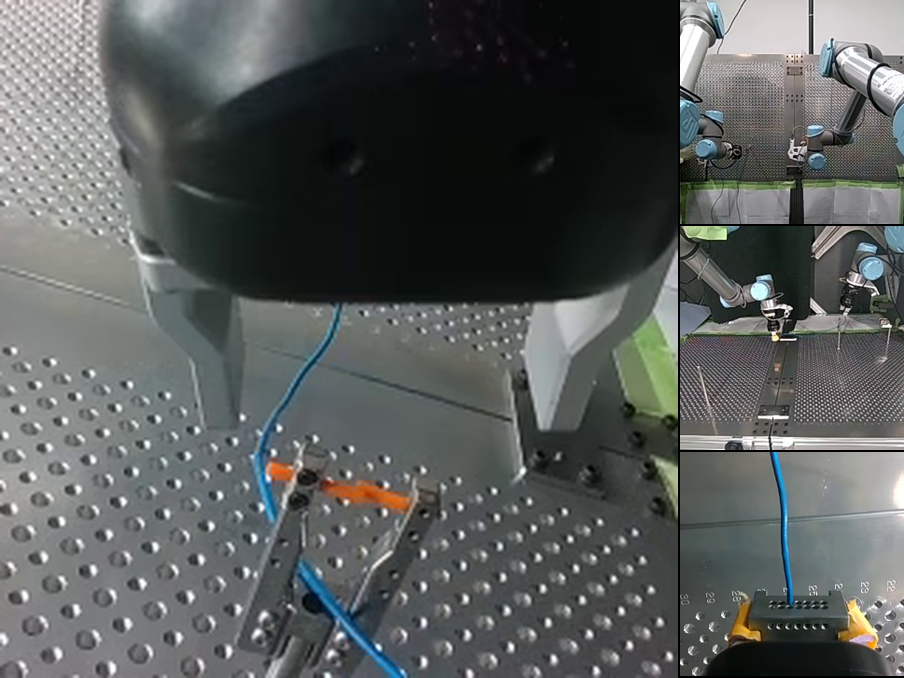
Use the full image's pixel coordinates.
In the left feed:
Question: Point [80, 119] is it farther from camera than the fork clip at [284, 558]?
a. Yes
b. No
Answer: a

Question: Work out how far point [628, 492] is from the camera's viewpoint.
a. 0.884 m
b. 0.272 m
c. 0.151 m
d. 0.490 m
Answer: d

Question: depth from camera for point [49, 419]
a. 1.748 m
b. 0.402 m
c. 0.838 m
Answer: b

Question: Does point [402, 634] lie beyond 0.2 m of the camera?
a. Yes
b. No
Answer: a

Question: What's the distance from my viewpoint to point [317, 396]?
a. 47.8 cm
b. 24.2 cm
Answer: a

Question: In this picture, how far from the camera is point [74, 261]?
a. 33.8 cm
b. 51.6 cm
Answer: b

